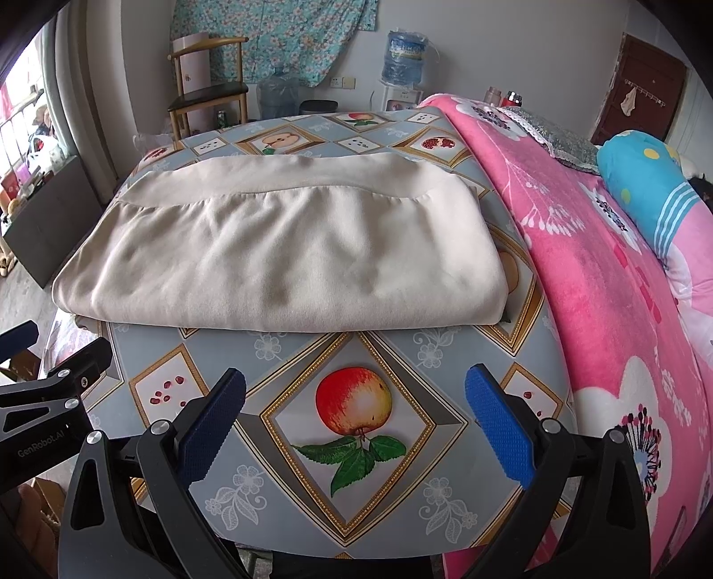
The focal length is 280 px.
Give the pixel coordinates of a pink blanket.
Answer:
(615, 285)

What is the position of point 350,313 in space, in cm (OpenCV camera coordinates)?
(-0.3, 1.4, 20.5)

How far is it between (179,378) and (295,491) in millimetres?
128

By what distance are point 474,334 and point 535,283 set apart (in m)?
0.109

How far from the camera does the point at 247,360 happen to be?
206 millimetres

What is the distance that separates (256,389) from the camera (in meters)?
0.193

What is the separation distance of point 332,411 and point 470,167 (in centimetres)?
41.0

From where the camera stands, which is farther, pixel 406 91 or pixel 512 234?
pixel 406 91

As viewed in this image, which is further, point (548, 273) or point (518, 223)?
point (518, 223)

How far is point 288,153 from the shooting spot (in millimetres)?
413

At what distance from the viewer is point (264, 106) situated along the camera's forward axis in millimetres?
1424

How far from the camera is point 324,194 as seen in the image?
0.281 meters

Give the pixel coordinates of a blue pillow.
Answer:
(646, 178)

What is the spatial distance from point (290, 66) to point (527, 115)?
5.058 ft

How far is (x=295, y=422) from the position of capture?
7.13 inches

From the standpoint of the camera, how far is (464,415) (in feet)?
0.628

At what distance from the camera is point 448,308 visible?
21.4cm

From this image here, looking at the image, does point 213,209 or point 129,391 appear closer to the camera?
point 129,391

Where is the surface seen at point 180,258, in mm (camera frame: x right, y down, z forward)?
(-173, -36, 234)
